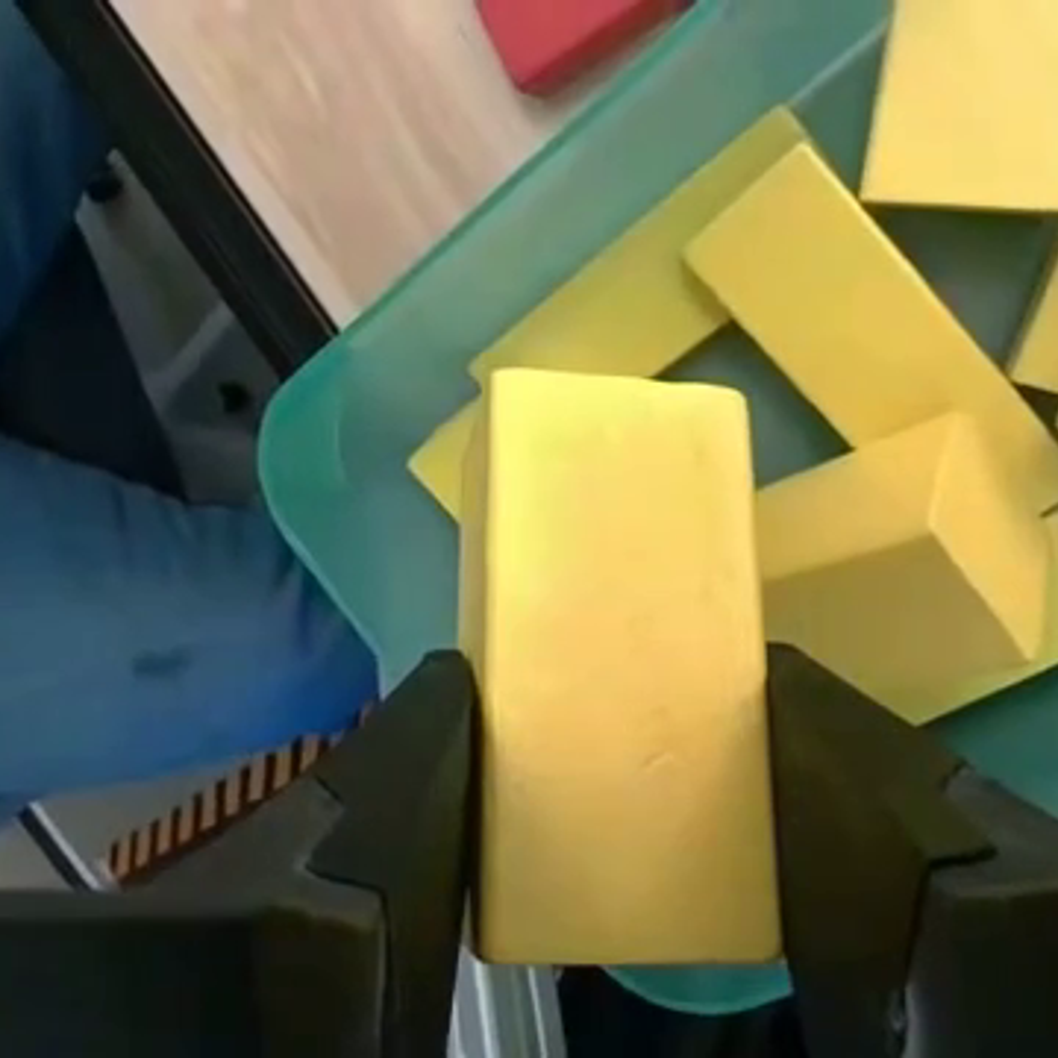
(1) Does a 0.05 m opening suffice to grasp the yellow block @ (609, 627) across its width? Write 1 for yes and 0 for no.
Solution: 1
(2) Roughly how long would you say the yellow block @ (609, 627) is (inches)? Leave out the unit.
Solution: 2.3
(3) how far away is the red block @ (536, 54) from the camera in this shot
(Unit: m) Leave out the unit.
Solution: 0.179
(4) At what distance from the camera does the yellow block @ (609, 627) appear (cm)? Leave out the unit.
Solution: 9.5
